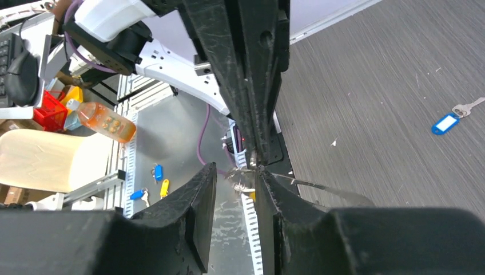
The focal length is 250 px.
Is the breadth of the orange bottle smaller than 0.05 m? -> No
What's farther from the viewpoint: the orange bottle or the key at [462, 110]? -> The orange bottle
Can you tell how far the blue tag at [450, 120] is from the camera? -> 0.436 m
